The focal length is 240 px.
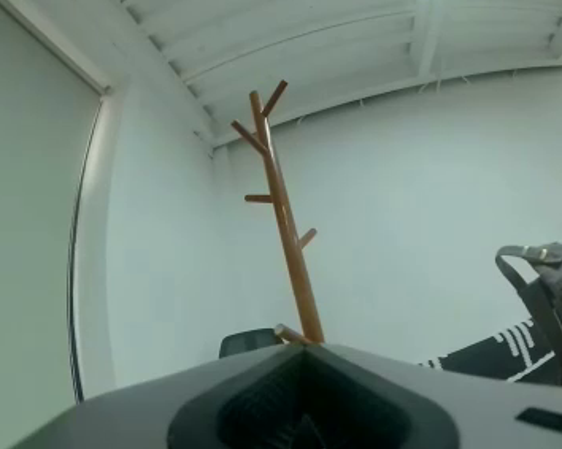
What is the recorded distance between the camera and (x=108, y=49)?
1130 millimetres

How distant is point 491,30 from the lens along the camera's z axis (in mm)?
1485

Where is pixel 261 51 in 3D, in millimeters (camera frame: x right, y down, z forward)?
(-179, -1388, 1679)

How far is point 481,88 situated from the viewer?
184.3cm

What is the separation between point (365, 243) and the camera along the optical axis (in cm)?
175.9

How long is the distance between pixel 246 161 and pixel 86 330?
73.07 inches

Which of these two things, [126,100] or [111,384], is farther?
[126,100]

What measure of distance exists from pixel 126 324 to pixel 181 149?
132.9cm

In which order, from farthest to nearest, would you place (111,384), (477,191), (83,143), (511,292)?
1. (477,191)
2. (511,292)
3. (83,143)
4. (111,384)

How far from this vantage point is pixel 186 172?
1.755 m

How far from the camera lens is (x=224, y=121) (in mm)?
2281

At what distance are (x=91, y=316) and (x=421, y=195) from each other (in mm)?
2213

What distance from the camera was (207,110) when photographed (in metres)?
2.152

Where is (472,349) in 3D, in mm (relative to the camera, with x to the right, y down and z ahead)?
(1349, 914, 1301)

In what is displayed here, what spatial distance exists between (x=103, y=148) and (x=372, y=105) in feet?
7.281

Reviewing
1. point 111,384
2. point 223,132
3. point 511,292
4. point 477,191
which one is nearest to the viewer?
point 111,384

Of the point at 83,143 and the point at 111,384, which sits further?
the point at 83,143

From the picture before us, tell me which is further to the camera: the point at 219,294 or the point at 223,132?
the point at 223,132

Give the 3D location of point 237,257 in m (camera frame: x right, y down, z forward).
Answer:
(-0.365, 0.278, 1.981)

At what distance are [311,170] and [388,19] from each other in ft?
4.785

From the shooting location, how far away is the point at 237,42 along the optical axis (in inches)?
61.94

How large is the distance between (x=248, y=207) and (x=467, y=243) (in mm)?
1836

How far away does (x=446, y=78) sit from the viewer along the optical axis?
1.863 metres
